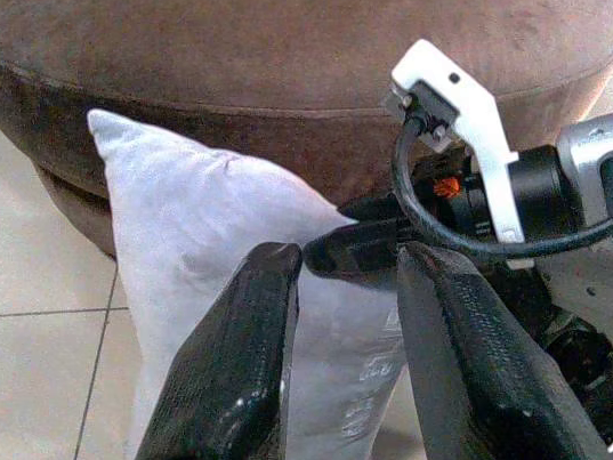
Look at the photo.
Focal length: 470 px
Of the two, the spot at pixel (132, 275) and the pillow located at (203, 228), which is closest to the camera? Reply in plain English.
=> Between the spot at pixel (132, 275) and the pillow located at (203, 228), the lens is nearest to the pillow located at (203, 228).
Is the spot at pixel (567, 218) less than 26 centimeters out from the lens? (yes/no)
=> yes
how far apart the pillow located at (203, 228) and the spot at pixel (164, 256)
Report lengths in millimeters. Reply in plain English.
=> A string stretched from the pillow located at (203, 228) to the spot at pixel (164, 256) would measure 43 millimeters.
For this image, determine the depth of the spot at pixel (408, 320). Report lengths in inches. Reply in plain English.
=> The z-distance from the camera to the spot at pixel (408, 320) is 3.8 inches.
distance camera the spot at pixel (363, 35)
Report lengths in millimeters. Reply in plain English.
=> Along the camera's viewing axis, the spot at pixel (363, 35) is 372 millimeters out.
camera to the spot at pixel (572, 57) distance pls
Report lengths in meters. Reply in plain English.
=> The spot at pixel (572, 57) has a depth from the camera of 0.425 meters.
